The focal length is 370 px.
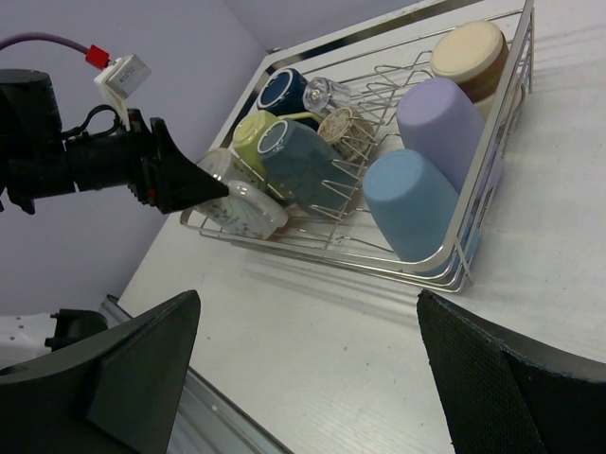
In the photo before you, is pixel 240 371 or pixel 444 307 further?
pixel 240 371

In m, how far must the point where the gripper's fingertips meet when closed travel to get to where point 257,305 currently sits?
0.378

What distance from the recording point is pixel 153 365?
0.104 metres

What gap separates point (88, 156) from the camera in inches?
14.75

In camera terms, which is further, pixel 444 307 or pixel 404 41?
pixel 404 41

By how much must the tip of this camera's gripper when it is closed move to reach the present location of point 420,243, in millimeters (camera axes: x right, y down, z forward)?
(89, -10, 145)

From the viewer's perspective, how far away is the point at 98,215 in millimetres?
776

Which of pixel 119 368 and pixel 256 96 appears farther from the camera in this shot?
pixel 256 96

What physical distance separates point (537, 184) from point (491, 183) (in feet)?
0.170

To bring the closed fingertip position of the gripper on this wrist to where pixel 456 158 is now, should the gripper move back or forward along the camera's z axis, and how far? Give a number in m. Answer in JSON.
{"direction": "forward", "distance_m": 0.157}

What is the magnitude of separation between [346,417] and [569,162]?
32.0 centimetres

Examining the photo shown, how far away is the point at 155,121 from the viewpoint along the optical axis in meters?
0.360

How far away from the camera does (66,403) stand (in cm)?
6.7

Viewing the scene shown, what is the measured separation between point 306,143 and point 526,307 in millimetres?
264

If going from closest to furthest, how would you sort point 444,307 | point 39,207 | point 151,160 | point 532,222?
point 444,307 → point 532,222 → point 151,160 → point 39,207

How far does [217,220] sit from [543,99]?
402 mm

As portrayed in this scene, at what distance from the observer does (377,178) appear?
0.288 metres

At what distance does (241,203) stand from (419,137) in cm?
23.9

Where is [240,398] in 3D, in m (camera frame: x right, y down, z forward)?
(-0.085, 0.201, 0.450)

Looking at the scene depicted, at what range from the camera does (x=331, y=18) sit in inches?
31.98

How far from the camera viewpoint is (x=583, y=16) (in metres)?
0.411

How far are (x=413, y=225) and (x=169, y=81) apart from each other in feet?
2.510

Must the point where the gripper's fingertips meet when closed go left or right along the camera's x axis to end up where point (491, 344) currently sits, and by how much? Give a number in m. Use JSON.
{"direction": "right", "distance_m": 0.045}

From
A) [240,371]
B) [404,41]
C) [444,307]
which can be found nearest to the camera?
[444,307]

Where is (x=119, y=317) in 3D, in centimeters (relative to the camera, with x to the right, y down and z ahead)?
(-38.0, 16.8, 73.7)

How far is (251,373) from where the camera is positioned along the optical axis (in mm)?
460

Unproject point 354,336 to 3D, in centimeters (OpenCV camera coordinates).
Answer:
(4.6, 10.9, 39.4)
